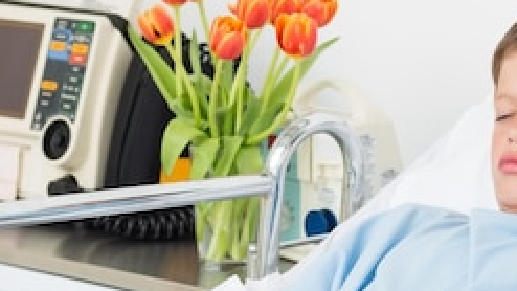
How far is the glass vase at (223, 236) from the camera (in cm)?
272.9
